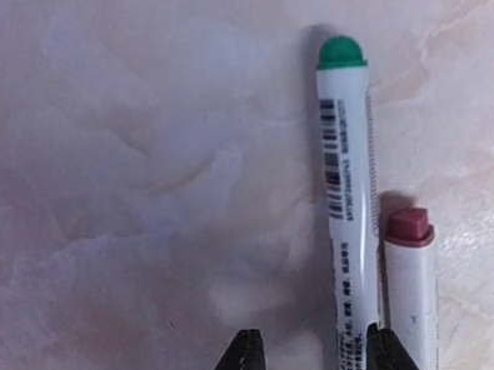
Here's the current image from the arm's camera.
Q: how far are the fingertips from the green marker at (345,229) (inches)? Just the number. 1.2
